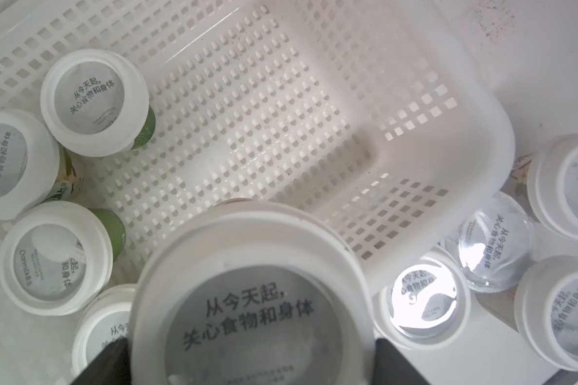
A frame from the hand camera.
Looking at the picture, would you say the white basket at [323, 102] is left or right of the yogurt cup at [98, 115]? Right
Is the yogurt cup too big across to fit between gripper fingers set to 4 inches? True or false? False
